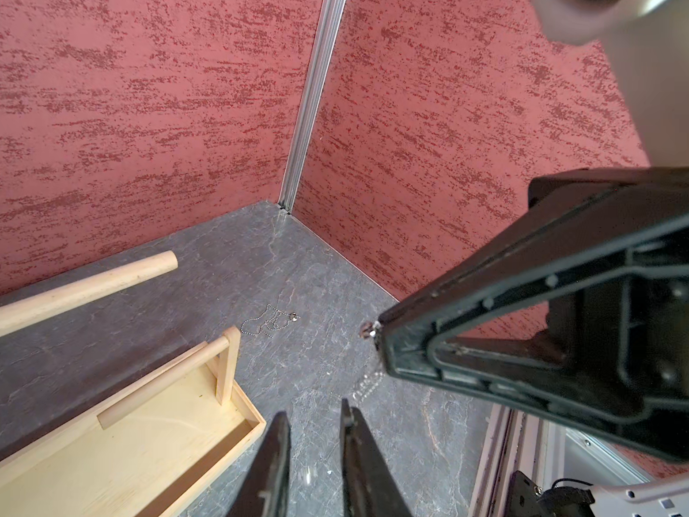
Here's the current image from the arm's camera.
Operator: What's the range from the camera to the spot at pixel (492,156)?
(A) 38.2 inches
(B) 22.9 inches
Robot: (B)
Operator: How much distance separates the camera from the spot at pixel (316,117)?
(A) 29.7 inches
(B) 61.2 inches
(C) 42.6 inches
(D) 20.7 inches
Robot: (A)
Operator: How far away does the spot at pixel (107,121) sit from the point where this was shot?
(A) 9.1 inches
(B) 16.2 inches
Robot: (B)
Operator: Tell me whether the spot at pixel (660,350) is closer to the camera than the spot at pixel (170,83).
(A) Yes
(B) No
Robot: (A)
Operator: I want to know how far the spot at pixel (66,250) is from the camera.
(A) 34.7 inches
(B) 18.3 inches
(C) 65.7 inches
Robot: (B)
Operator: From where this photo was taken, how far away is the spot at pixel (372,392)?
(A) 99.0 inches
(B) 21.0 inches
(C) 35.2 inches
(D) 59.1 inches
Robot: (B)
